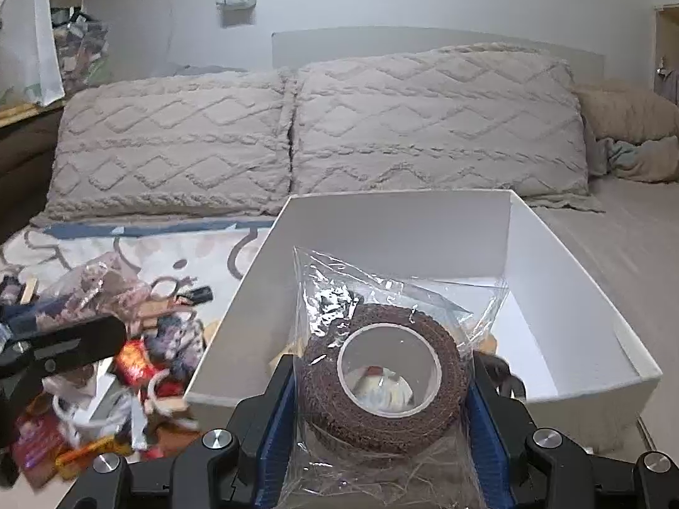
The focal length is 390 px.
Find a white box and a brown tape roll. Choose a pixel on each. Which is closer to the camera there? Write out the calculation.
White box: at (589, 376), depth ~ 24.8 cm
Brown tape roll: at (327, 402), depth ~ 9.2 cm
Comparison: 9.2 < 24.8
Answer: brown tape roll
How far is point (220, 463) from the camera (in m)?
0.068
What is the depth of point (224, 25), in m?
1.054
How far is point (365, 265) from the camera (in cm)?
46.8
